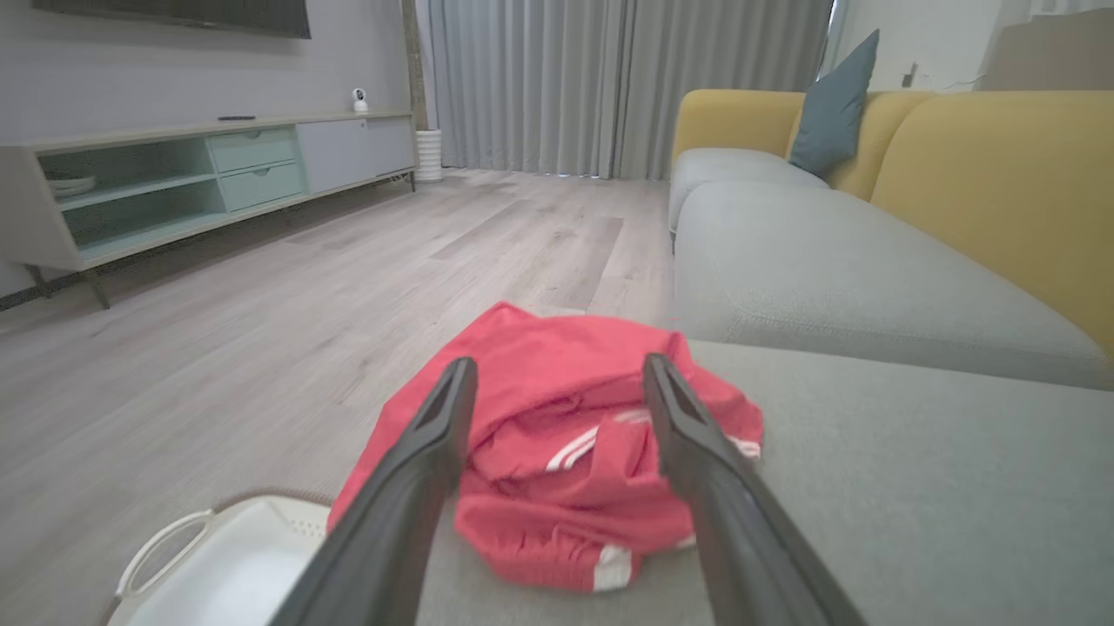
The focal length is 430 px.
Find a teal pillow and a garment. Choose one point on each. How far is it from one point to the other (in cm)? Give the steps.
Teal pillow: pixel (825, 144), depth: about 162.9 cm
Garment: pixel (570, 509), depth: about 22.4 cm
Difference across the image: about 132.9 cm
Depth difference = 162.9 - 22.4 = 140.5 cm
Total distance = sqrt(difference across the image^2 + depth difference^2) = sqrt(132.9^2 + 140.5^2) = 193.4 cm
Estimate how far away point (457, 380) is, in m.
0.09
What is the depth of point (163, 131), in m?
1.39
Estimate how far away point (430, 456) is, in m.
0.07
